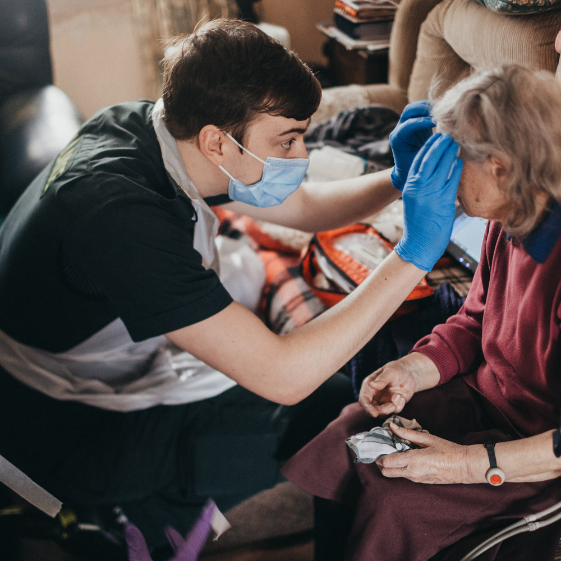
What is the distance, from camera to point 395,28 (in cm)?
194

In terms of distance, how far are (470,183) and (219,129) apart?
51cm

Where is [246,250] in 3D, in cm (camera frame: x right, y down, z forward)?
(-12, -11, 171)

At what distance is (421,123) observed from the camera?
932mm

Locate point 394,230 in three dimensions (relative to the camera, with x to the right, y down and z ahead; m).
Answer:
(0.37, -0.16, 1.52)

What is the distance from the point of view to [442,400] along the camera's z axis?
98 centimetres

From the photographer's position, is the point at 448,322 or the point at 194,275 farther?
the point at 448,322

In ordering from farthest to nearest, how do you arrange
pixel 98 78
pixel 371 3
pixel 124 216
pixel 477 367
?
pixel 98 78, pixel 371 3, pixel 477 367, pixel 124 216

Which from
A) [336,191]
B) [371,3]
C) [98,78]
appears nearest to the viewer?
[336,191]

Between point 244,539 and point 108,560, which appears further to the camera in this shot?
point 244,539

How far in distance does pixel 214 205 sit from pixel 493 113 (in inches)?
29.5

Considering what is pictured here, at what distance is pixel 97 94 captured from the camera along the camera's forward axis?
3.26 metres

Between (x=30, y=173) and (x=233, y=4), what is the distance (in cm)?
195

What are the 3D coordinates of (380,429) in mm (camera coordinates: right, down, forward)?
(187, 278, 881)

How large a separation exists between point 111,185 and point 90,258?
147mm

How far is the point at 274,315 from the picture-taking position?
5.10 ft

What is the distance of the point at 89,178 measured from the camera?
3.09ft

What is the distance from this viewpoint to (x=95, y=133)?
1122mm

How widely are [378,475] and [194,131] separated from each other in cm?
79

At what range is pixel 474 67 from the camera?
154cm

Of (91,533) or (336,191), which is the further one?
(336,191)

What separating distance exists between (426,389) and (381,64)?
189cm

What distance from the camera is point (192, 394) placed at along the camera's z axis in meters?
1.18
